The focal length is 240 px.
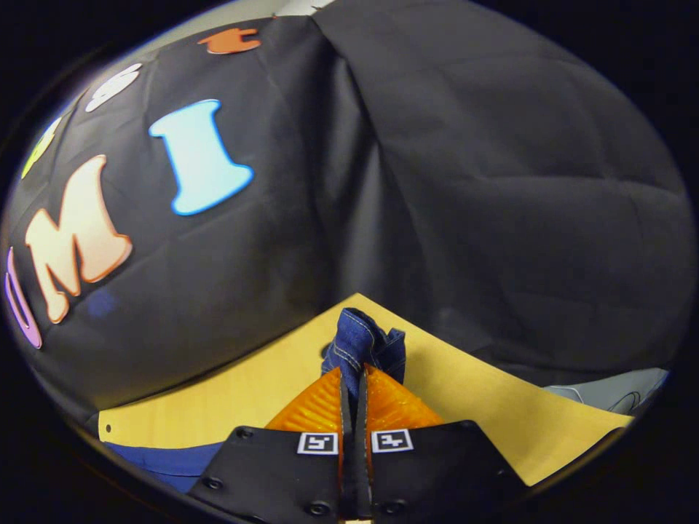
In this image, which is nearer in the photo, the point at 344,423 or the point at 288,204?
the point at 344,423

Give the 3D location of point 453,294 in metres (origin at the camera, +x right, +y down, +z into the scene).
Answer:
(0.324, 0.114, 0.670)

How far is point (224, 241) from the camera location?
38.2 cm

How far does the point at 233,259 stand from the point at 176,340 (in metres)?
0.24

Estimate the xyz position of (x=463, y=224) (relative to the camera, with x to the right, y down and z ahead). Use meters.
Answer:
(0.279, -0.106, 0.516)

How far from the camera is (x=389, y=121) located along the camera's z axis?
457 mm

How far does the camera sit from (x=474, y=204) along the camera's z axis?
1.523 ft

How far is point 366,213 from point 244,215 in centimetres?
33.6

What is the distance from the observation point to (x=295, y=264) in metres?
0.52

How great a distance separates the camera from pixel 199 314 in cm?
38.6

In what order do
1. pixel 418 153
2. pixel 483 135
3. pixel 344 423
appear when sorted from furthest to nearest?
pixel 418 153
pixel 483 135
pixel 344 423

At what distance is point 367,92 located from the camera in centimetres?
43.3

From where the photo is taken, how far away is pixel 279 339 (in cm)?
53.6

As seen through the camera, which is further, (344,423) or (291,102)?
(291,102)

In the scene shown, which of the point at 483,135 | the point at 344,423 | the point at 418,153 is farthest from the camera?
the point at 418,153

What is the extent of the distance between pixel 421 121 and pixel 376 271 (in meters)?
0.48

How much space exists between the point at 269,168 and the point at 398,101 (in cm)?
34.0

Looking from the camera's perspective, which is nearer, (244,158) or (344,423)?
(344,423)

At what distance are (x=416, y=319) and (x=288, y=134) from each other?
0.79m

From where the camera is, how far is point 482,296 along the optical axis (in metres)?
0.59

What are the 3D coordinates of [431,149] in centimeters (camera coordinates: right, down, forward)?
(18.3, -28.9, 44.5)

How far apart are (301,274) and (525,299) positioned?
588mm

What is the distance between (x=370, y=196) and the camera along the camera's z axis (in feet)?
1.97
